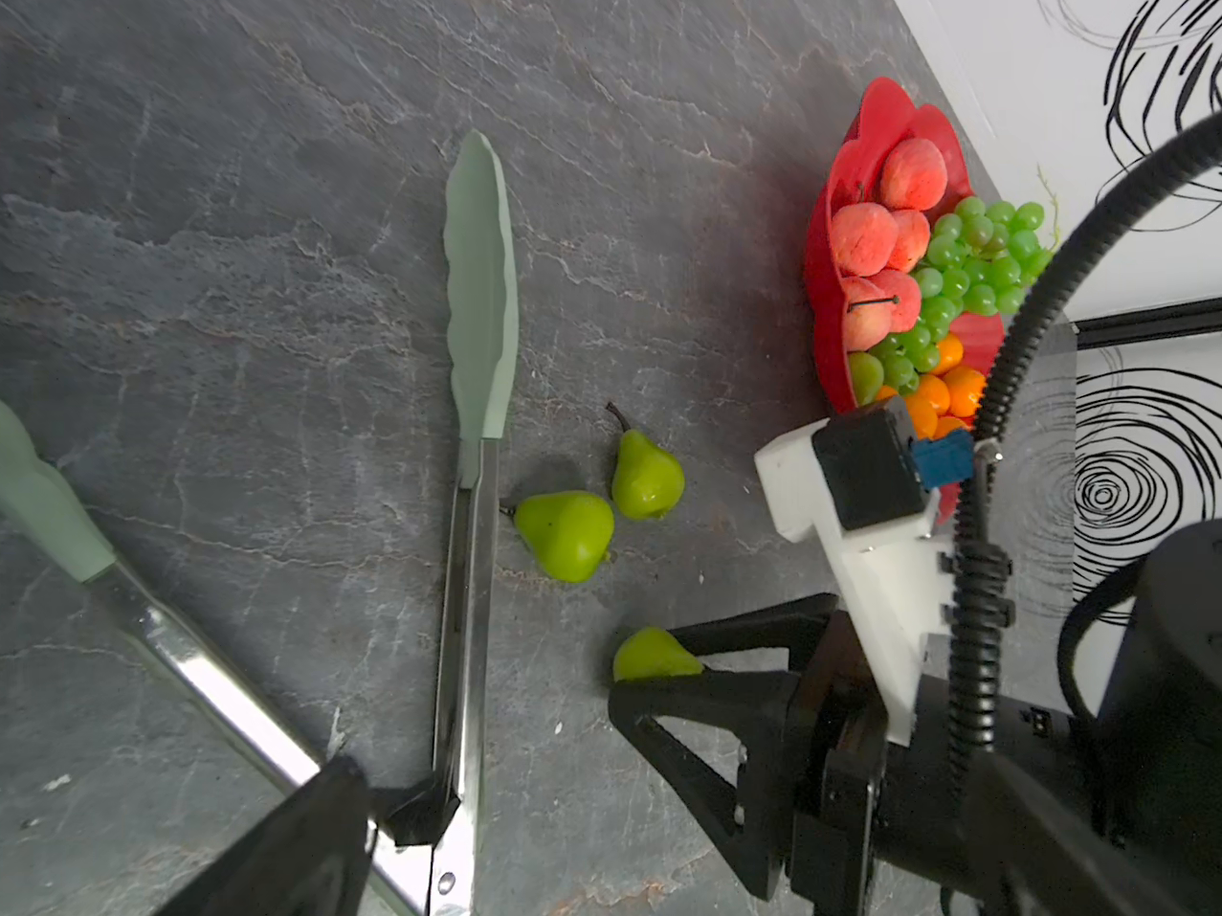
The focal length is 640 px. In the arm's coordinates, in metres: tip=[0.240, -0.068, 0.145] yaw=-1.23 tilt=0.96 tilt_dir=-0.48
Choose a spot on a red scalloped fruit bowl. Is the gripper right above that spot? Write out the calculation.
Red scalloped fruit bowl: at (890, 119)
Spot straight below the gripper: (335, 643)
Offset right in the image ≈ 0.291 m
Offset up in the image ≈ 0.255 m
Image right, in the arm's axes = (cos(yaw), sin(yaw)) = (cos(-1.23), sin(-1.23)) = (0.334, -0.942)
Image up, in the arm's axes = (-sin(yaw), cos(yaw)) = (0.942, 0.334)
Move = offset right × image right + offset up × image up = 0.291 × (0.334, -0.942) + 0.255 × (0.942, 0.334) = (0.337, -0.189) m
Target = tip + move = (0.240, -0.068) + (0.337, -0.189) = (0.577, -0.257) m
Distance to move = √(0.337² + (-0.189)²) = 0.386 m
Lined up (within 0.02 m)? 0.386 ≥ 0.02, so no
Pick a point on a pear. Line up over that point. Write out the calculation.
Pear: at (565, 522)
Spot straight below the gripper: (335, 643)
Offset right in the image ≈ 0.065 m
Offset up in the image ≈ 0.032 m
Image right, in the arm's axes = (cos(yaw), sin(yaw)) = (cos(-1.23), sin(-1.23)) = (0.334, -0.942)
Image up, in the arm's axes = (-sin(yaw), cos(yaw)) = (0.942, 0.334)
Move = offset right × image right + offset up × image up = 0.065 × (0.334, -0.942) + 0.032 × (0.942, 0.334) = (0.052, -0.051) m
Target = tip + move = (0.240, -0.068) + (0.052, -0.051) = (0.292, -0.119) m
Distance to move = √(0.052² + (-0.051)²) = 0.073 m
Lined up before the move (within 0.02 m)? 0.073 ≥ 0.02, so no
